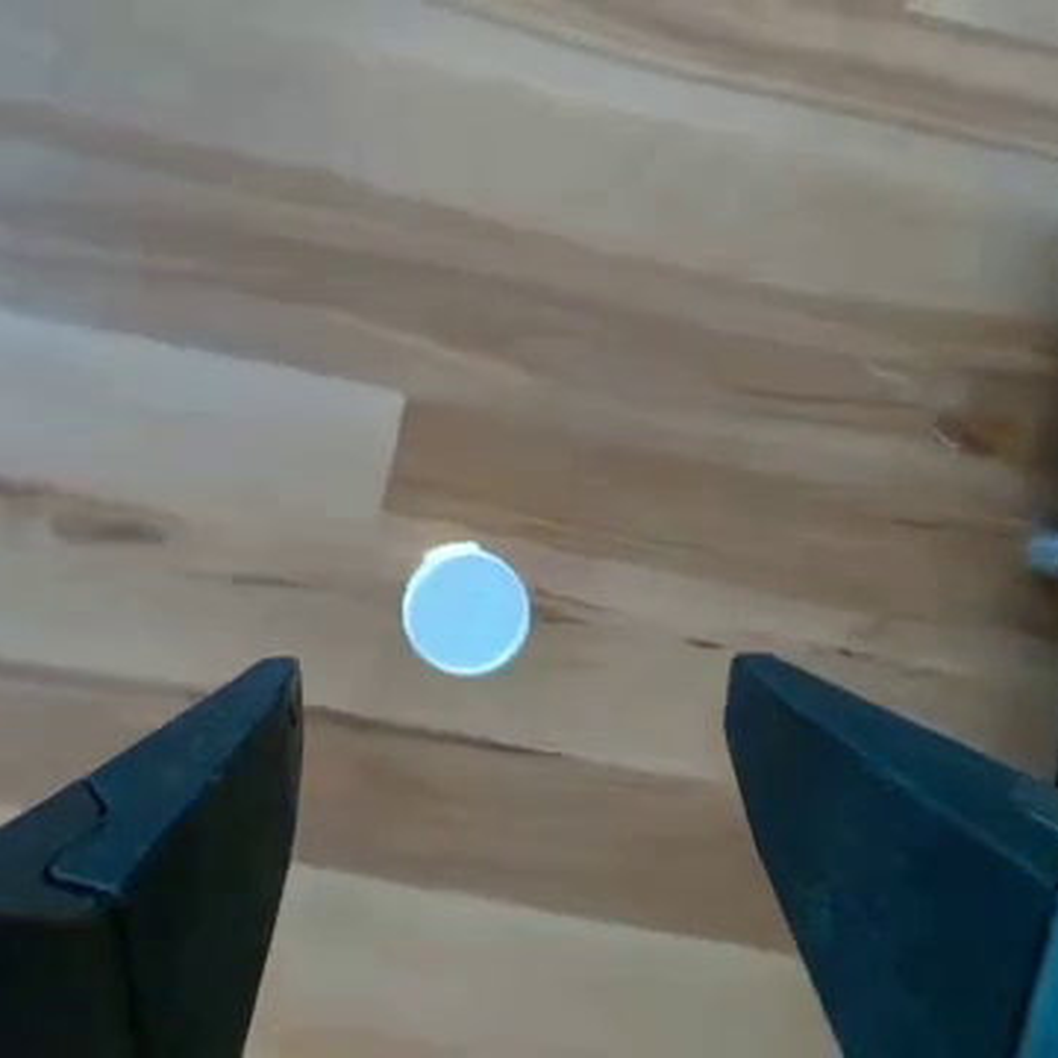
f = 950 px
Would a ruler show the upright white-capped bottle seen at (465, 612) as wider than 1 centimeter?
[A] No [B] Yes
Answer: [B] Yes
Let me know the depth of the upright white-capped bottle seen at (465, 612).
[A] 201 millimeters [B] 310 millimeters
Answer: [A] 201 millimeters
